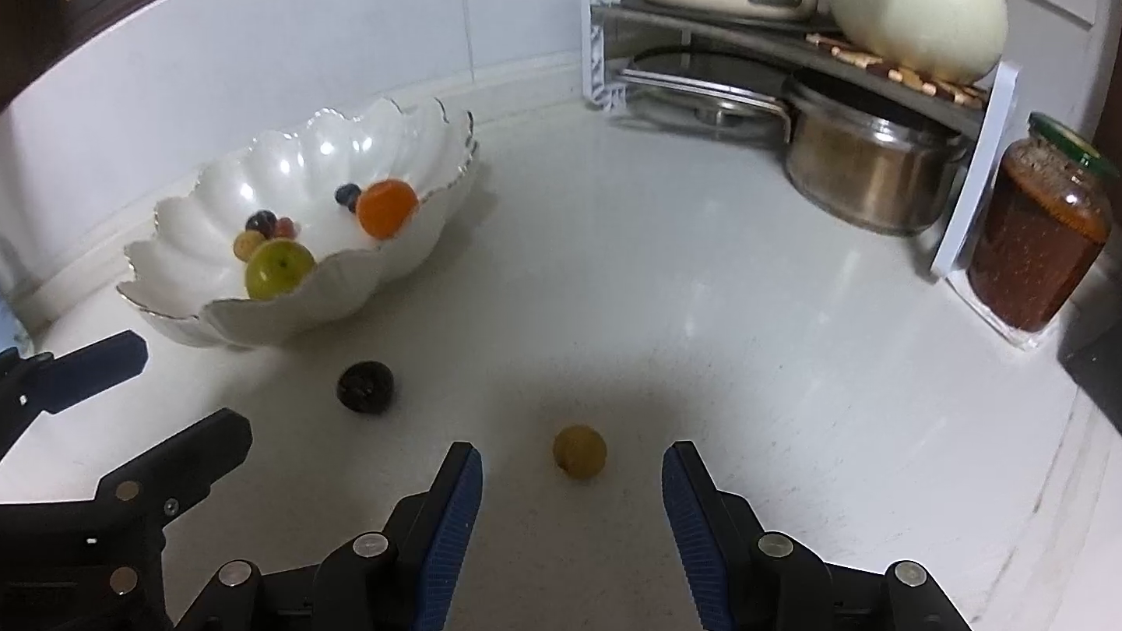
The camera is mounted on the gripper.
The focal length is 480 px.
foreground pick, the corner rack at pixel 799,47 vs the white scalloped bowl at pixel 308,146 ... corner rack
the small yellow-brown fruit at pixel 578,449 width across (m) ... 0.024
spatial distance the dark round fruit at pixel 367,387 to the white scalloped bowl at pixel 308,146 (m) ... 0.291
the dark round fruit at pixel 367,387 camera distance (m) ... 0.212
dist the small yellow-brown fruit at pixel 578,449 to the corner rack at pixel 799,47 (m) ... 0.314
